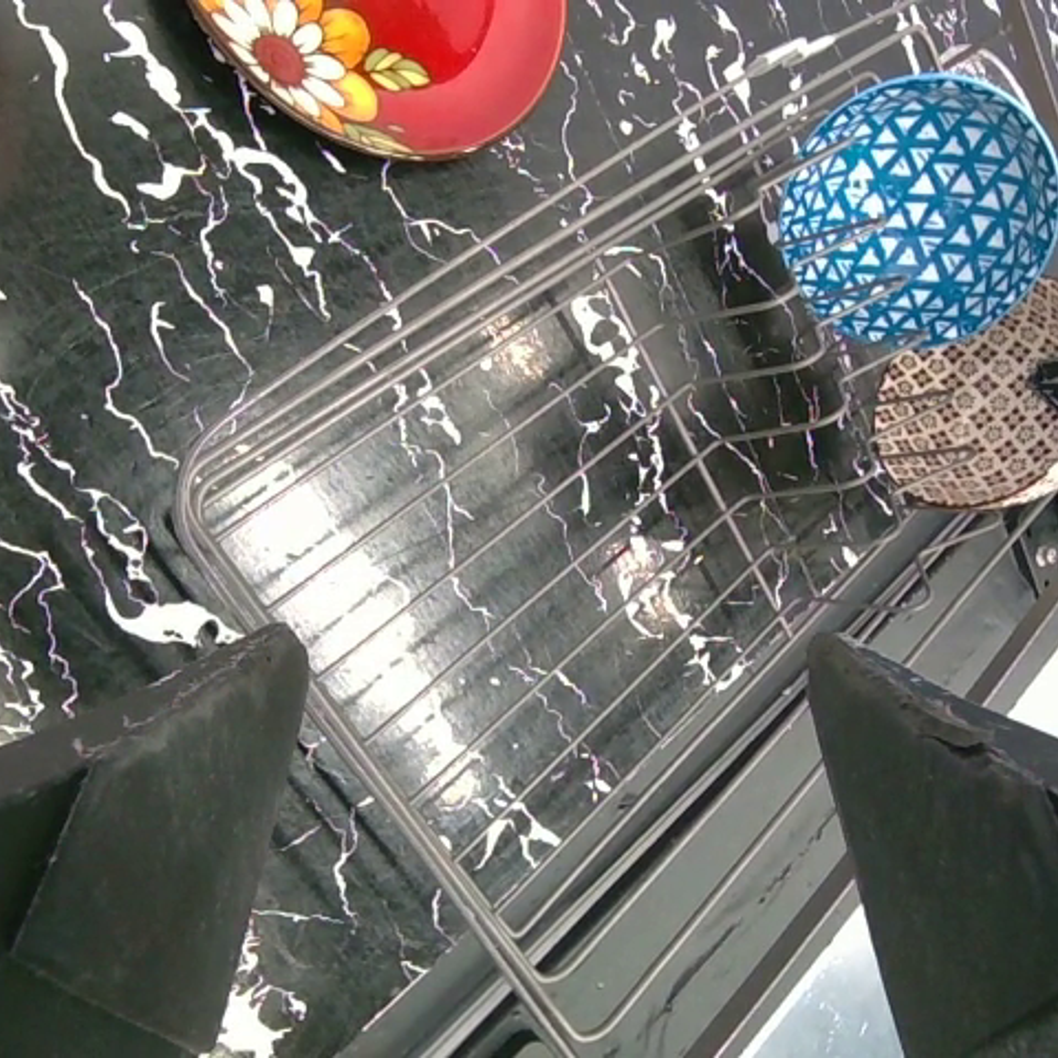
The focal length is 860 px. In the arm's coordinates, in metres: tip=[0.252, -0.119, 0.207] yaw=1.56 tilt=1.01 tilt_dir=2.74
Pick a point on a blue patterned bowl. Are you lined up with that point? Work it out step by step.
Blue patterned bowl: at (948, 159)
Spot straight below the gripper: (288, 602)
Gap right in the image ≈ 0.241 m
Gap up in the image ≈ 0.187 m
Image right, in the arm's axes = (cos(yaw), sin(yaw)) = (cos(1.56), sin(1.56)) = (0.011, 1.000)
Image up, in the arm's axes = (-sin(yaw), cos(yaw)) = (-1.000, 0.011)
Move = gap right × image right + gap up × image up = 0.241 × (0.011, 1.000) + 0.187 × (-1.000, 0.011) = (-0.184, 0.243) m
Target = tip + move = (0.252, -0.119) + (-0.184, 0.243) = (0.068, 0.124) m
Distance to move = √((-0.184)² + 0.243²) = 0.305 m
Lined up (within 0.02 m)? 0.305 ≥ 0.02, so no
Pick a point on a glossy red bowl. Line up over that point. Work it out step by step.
Glossy red bowl: at (400, 78)
Spot straight below the gripper: (288, 602)
Gap right in the image ≈ 0.035 m
Gap up in the image ≈ 0.203 m
Image right, in the arm's axes = (cos(yaw), sin(yaw)) = (cos(1.56), sin(1.56)) = (0.011, 1.000)
Image up, in the arm's axes = (-sin(yaw), cos(yaw)) = (-1.000, 0.011)
Move = gap right × image right + gap up × image up = 0.035 × (0.011, 1.000) + 0.203 × (-1.000, 0.011) = (-0.203, 0.037) m
Target = tip + move = (0.252, -0.119) + (-0.203, 0.037) = (0.049, -0.082) m
Distance to move = √((-0.203)² + 0.037²) = 0.206 m
Lined up before the move (within 0.02 m)? 0.206 ≥ 0.02, so no
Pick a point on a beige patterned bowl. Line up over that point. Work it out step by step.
Beige patterned bowl: at (968, 439)
Spot straight below the gripper: (288, 602)
Gap right in the image ≈ 0.319 m
Gap up in the image ≈ 0.080 m
Image right, in the arm's axes = (cos(yaw), sin(yaw)) = (cos(1.56), sin(1.56)) = (0.011, 1.000)
Image up, in the arm's axes = (-sin(yaw), cos(yaw)) = (-1.000, 0.011)
Move = gap right × image right + gap up × image up = 0.319 × (0.011, 1.000) + 0.080 × (-1.000, 0.011) = (-0.076, 0.320) m
Target = tip + move = (0.252, -0.119) + (-0.076, 0.320) = (0.176, 0.201) m
Distance to move = √((-0.076)² + 0.320²) = 0.329 m
Lined up before the move (within 0.02 m)? 0.329 ≥ 0.02, so no
